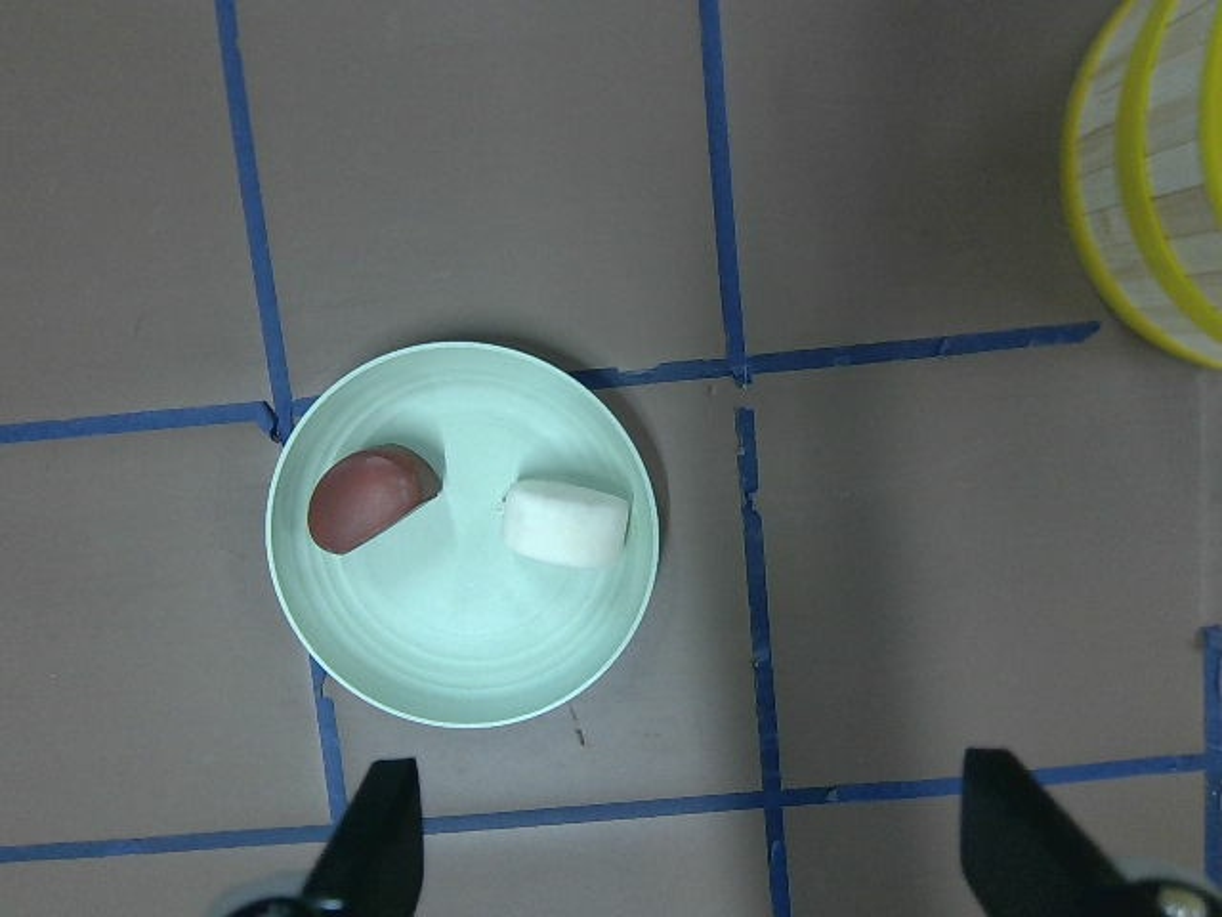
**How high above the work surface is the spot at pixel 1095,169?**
Roughly 2.1 cm

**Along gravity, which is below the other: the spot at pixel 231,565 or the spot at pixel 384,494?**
The spot at pixel 231,565

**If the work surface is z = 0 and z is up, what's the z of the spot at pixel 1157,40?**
Roughly 5.1 cm

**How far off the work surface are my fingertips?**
Roughly 31.6 cm

